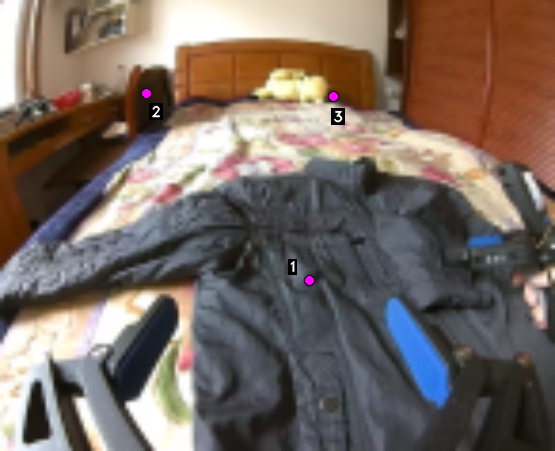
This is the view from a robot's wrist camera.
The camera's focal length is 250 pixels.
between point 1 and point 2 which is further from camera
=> Point 2.
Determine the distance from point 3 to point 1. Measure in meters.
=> 1.647 m.
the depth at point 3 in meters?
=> 1.570 m.
